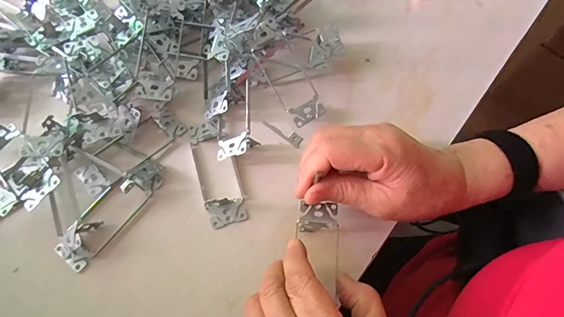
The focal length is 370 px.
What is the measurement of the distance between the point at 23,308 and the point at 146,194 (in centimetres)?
13.2

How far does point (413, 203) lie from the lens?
28.2 centimetres

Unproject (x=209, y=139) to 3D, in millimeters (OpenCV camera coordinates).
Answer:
(-71, -19, 360)

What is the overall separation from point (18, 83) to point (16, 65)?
1.9 centimetres

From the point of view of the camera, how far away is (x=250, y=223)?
33.4 cm

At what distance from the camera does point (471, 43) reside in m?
0.412

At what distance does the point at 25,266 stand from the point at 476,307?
391 mm

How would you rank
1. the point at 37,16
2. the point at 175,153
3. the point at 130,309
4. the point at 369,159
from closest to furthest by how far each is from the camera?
the point at 369,159 → the point at 130,309 → the point at 175,153 → the point at 37,16

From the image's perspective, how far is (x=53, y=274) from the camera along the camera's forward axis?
0.317m

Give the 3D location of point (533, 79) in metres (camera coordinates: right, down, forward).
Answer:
(0.545, -0.171, 0.802)

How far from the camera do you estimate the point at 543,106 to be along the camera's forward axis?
82.1 cm

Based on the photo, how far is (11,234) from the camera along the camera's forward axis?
33.1 cm

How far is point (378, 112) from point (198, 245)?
21.6cm

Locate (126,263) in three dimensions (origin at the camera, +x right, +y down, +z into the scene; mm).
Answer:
(-136, 92, 322)

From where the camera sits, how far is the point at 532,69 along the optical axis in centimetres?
79.1

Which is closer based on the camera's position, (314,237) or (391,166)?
(391,166)

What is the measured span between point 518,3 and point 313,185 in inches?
13.72

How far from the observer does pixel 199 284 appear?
12.42 inches

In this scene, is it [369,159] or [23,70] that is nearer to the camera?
[369,159]

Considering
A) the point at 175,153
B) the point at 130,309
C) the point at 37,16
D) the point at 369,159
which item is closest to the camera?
the point at 369,159

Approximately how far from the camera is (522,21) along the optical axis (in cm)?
42.2

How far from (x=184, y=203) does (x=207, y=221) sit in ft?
0.090

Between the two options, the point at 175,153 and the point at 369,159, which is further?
the point at 175,153
